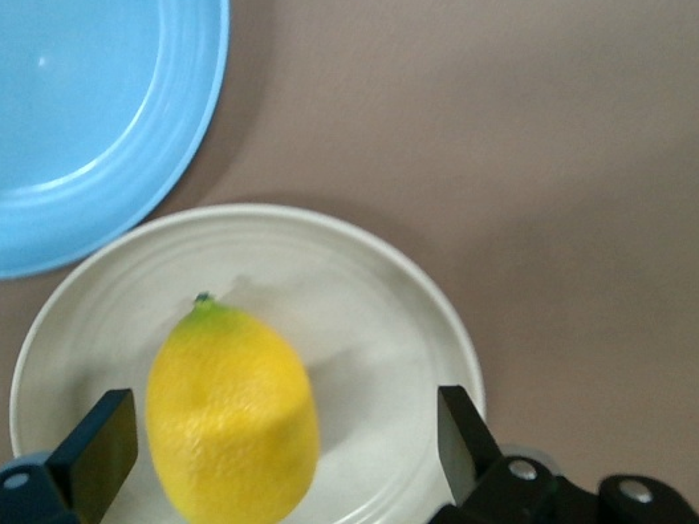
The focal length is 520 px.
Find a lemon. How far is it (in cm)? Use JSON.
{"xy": [231, 421], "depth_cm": 17.4}
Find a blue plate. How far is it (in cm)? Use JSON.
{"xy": [9, 133], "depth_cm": 20.6}
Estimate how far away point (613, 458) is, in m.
0.25
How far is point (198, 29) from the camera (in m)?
0.19
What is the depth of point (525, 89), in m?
0.21
